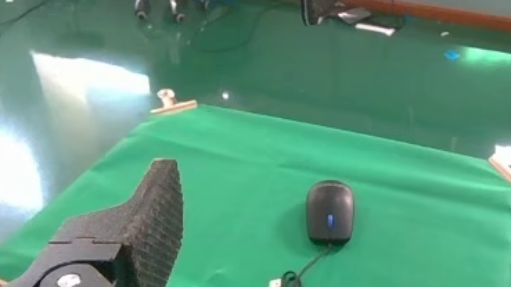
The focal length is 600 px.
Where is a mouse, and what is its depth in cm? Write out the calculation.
Position in the image: (331, 196)
Edge pixels: (330, 180), (330, 244)
Span in the image = 244 − 180 = 64 px
Actual span ≈ 8.1 cm
Depth = focal length × actual span / span in the image = 600 × 8.1 / 64 = 75.9 cm
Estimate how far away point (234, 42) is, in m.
2.915
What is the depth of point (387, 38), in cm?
298.8
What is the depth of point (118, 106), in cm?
239.0
